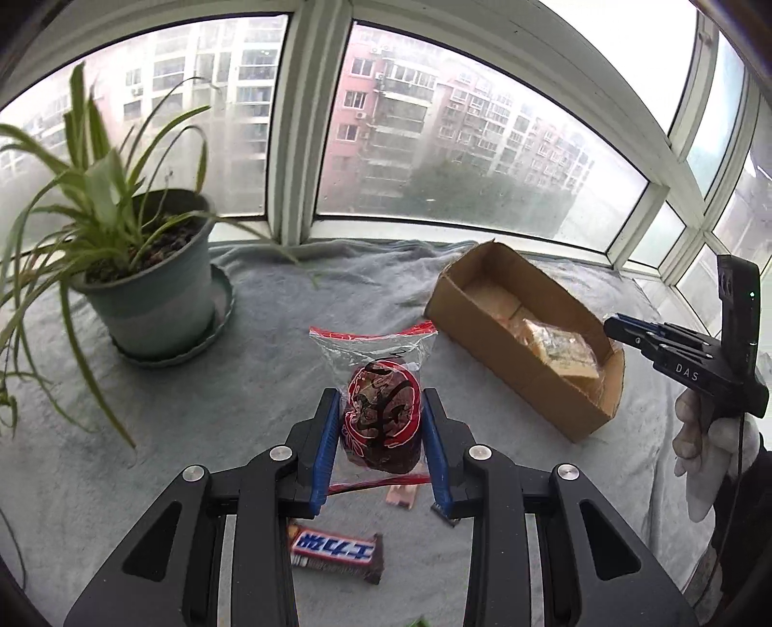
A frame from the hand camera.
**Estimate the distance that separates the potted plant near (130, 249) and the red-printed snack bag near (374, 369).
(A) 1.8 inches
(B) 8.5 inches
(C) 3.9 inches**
B

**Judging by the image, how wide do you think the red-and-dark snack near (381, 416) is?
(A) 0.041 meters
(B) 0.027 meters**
B

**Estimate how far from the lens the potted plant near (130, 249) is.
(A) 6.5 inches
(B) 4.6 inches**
A

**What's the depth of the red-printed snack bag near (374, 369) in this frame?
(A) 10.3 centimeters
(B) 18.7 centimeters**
A

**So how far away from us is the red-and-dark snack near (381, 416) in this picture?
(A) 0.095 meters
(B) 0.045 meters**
A

